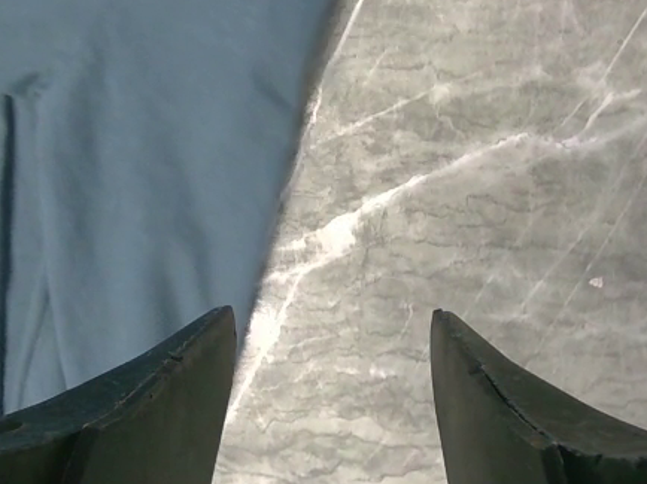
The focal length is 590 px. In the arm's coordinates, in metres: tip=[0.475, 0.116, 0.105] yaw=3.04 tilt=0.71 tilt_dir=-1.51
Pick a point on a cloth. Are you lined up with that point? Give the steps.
Cloth: pixel (87, 64)
Spot straight below the gripper: (372, 260)
Offset right in the image ≈ -0.115 m
Offset up in the image ≈ 0.078 m
Image right, in the arm's axes = (cos(yaw), sin(yaw)) = (cos(3.04), sin(3.04)) = (-0.995, 0.101)
Image up, in the arm's axes = (-sin(yaw), cos(yaw)) = (-0.101, -0.995)
Move = offset right × image right + offset up × image up = -0.115 × (-0.995, 0.101) + 0.078 × (-0.101, -0.995) = (0.107, -0.089) m
New position = tip + move = (0.475, 0.116) + (0.107, -0.089) = (0.582, 0.027) m
Length of the move = √(0.107² + (-0.089)²) = 0.139 m
Lined up (within 0.02 m)? 0.139 ≥ 0.02, so no
